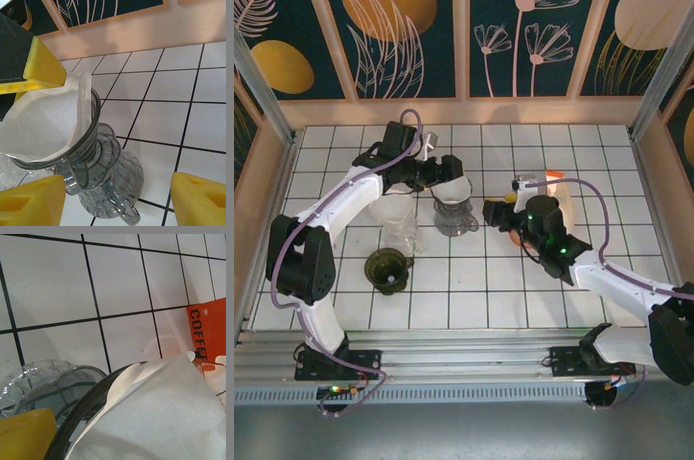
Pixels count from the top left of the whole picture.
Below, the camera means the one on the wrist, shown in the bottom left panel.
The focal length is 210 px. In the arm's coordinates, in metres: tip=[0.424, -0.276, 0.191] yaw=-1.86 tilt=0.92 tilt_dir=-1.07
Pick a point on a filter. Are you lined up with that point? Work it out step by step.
Filter: pixel (157, 426)
Where the gripper would land if it went straight down: (115, 411)
Error right in the image ≈ 0.022 m
Error up in the image ≈ -0.010 m
Image right, in the arm's axes = (cos(yaw), sin(yaw)) = (cos(-1.86), sin(-1.86)) = (-0.285, -0.958)
Image up, in the arm's axes = (-sin(yaw), cos(yaw)) = (0.958, -0.285)
Move = error right · image right + error up · image up = 0.022 · (-0.285, -0.958) + (-0.010) · (0.958, -0.285) = (-0.016, -0.018) m
New position = tip + move = (0.424, -0.276) + (-0.016, -0.018) = (0.408, -0.294) m
Length of the move = √((-0.016)² + (-0.018)²) = 0.024 m
Lined up (within 0.02 m)? 0.024 ≥ 0.02, so no
